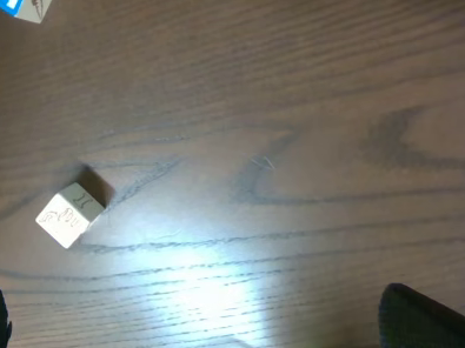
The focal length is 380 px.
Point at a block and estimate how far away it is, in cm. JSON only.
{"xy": [71, 211], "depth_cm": 26.1}
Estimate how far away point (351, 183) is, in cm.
25.2
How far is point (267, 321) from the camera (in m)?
0.286
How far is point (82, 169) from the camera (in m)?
0.285
